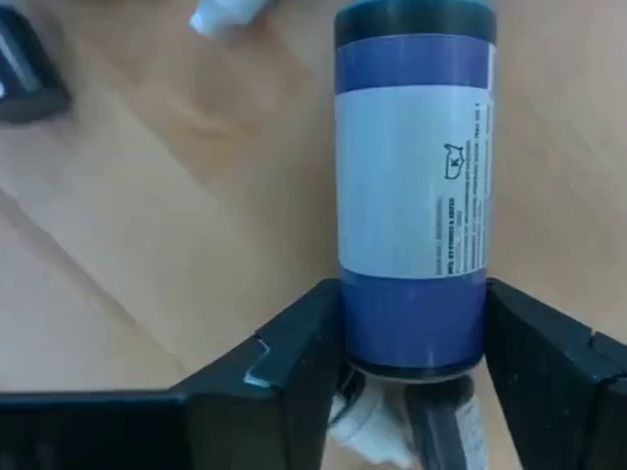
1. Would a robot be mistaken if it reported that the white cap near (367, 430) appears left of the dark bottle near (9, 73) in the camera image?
Yes.
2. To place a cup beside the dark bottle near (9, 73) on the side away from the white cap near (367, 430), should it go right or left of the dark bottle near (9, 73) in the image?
Left.
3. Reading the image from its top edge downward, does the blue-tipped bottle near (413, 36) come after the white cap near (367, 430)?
No.
